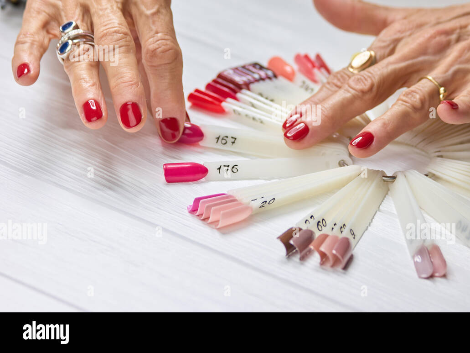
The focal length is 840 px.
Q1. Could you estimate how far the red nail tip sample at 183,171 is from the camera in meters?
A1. 0.384 m.

